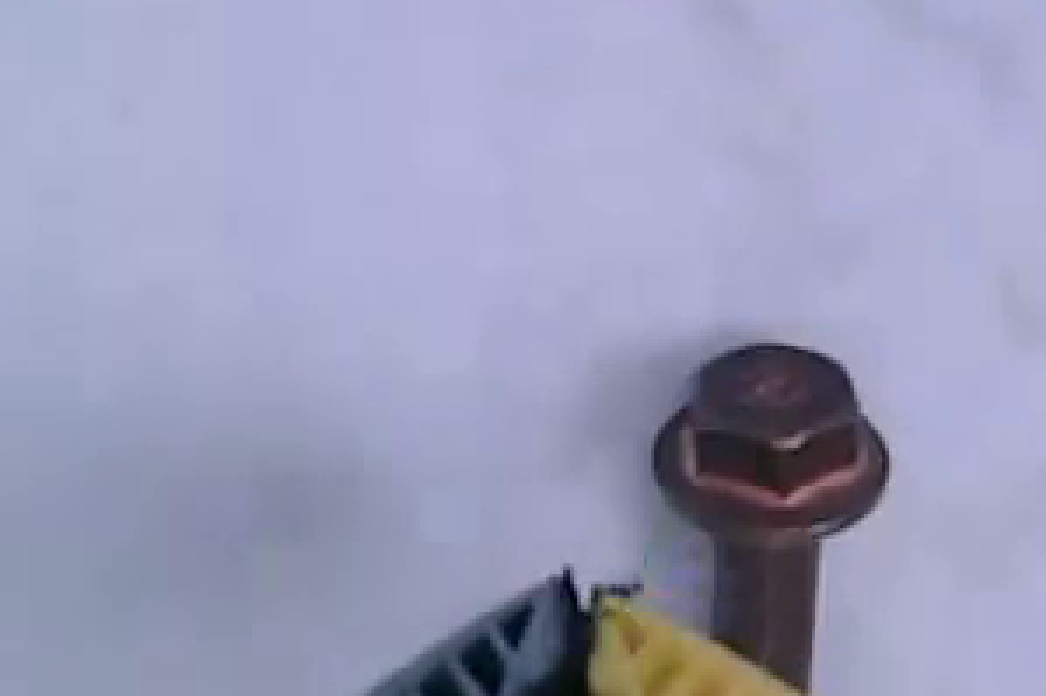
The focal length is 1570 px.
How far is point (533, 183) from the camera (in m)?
0.139
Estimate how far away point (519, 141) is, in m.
0.137
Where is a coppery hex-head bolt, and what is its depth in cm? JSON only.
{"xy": [774, 459], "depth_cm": 13.5}
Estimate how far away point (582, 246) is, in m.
0.142
